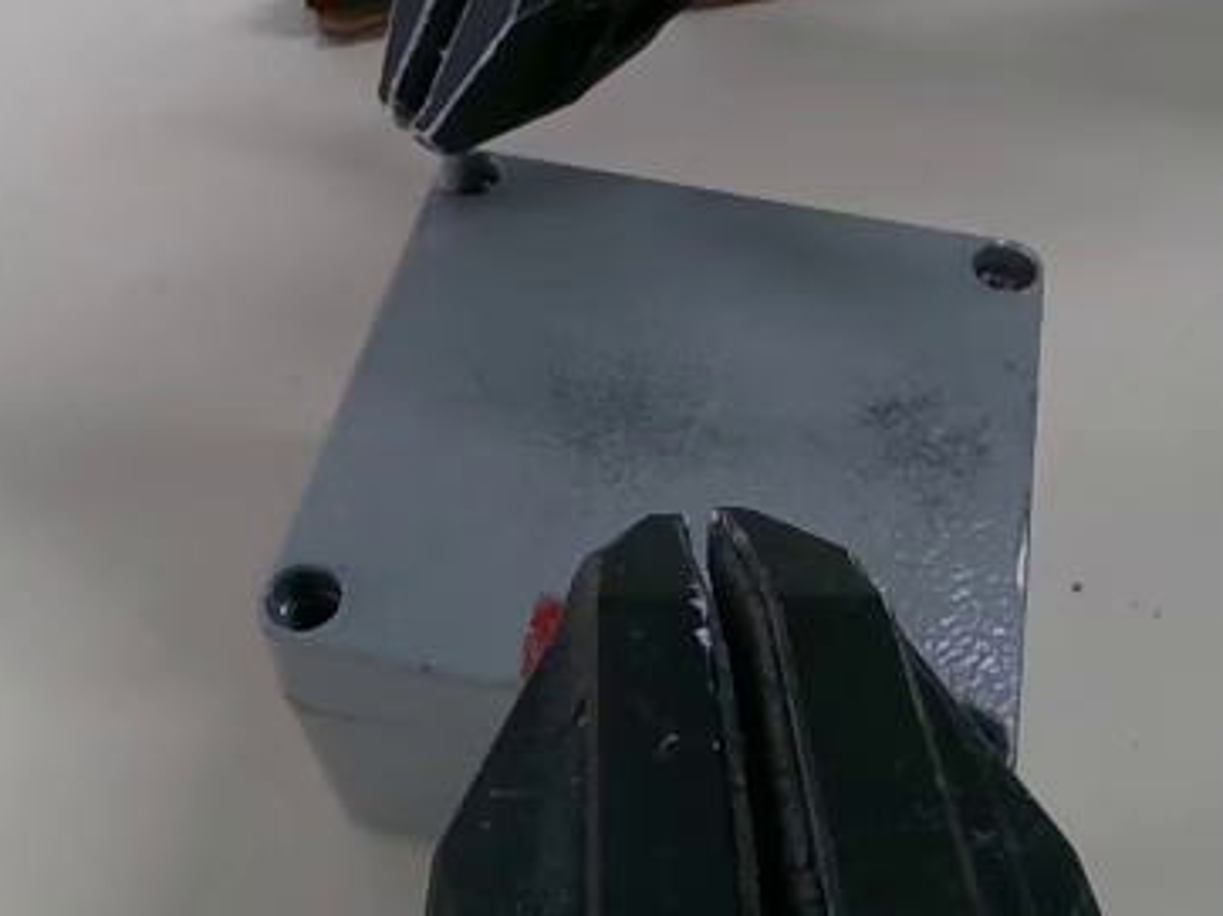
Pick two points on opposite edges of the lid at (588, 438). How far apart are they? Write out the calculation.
Physical span ≈ 7.0 cm
Edge pixels: (331, 427), (1033, 458)
Apparent span = √((1033 − 331)² + (458 − 427)²) = 703 px
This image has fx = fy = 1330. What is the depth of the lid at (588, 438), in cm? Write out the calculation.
Depth = focal length × physical span ÷ apparent span = 1330 × 7.0 ÷ 703 = 13.2 cm
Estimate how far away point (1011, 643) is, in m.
0.119
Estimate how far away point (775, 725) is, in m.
0.068
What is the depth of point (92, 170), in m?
0.228
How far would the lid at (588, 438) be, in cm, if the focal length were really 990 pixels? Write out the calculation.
Depth = focal length × physical span ÷ apparent span = 990 × 7.0 ÷ 703 = 9.9 cm
